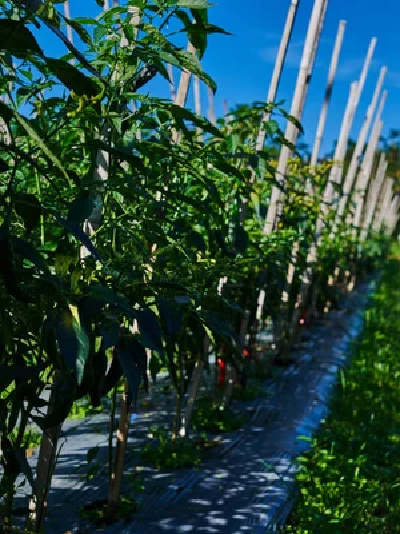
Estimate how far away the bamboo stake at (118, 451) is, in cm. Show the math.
Edges: (128, 389), (111, 516)
Actual size ~ 36.2 cm
Apparent size = sqrt((128 - 111)**2 + (516 - 389)**2) = 128 px
Focal length ~ 750 px
Distance = focal length * actual size / apparent size = 750 * 36.2 / 128 = 212.1 cm
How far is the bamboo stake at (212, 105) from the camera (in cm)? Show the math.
Edges: (209, 87), (212, 123)
Actual size ~ 21.8 cm
Apparent size = sqrt((212 - 209)**2 + (123 - 87)**2) = 36 px
Distance = focal length * actual size / apparent size = 750 * 21.8 / 36 = 454.2 cm
